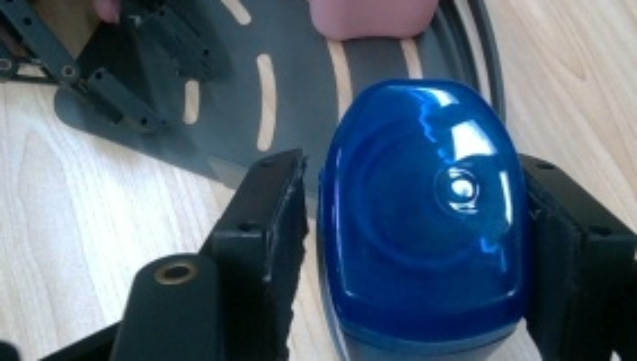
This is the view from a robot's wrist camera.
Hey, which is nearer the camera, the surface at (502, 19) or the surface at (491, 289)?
the surface at (491, 289)

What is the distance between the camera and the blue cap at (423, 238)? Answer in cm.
6.8 cm

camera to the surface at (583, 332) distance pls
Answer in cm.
7.2 cm

